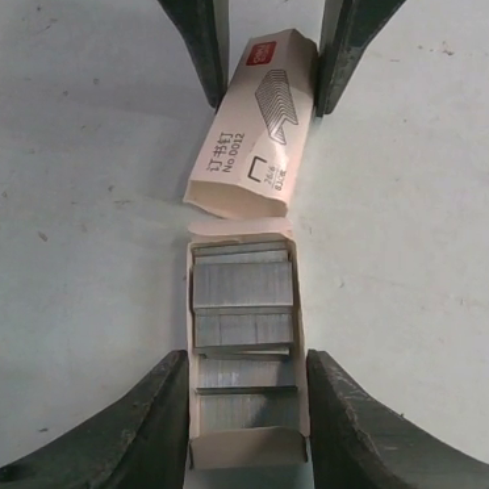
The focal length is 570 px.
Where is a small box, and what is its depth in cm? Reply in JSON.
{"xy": [245, 168], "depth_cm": 15.2}
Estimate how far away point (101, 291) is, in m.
0.165
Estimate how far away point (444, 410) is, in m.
0.150
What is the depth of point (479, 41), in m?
0.194
